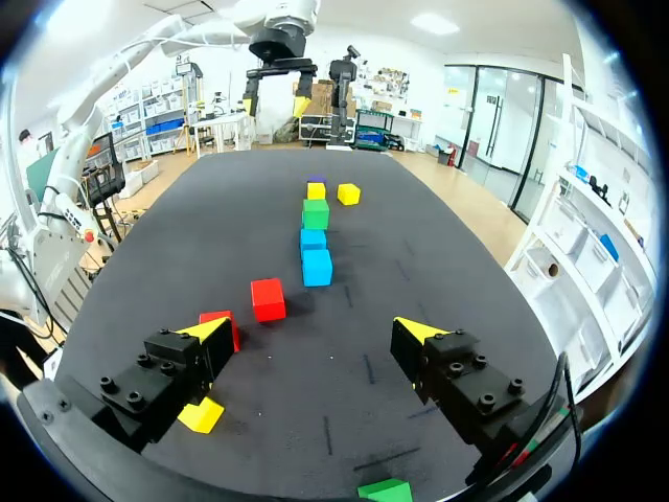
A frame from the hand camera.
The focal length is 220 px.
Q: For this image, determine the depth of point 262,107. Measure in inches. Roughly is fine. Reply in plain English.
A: The depth of point 262,107 is 132 inches.
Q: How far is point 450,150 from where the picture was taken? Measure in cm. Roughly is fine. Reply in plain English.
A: Point 450,150 appears at a camera distance of 351 centimeters.
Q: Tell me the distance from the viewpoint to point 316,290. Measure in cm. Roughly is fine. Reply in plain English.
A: From where the picture was taken, point 316,290 is about 25 centimeters away.
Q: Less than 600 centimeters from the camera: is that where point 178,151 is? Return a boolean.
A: True
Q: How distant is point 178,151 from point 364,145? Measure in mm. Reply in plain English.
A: The actual distance between point 364,145 and point 178,151 is close to 3653 millimeters.
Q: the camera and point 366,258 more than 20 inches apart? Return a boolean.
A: False
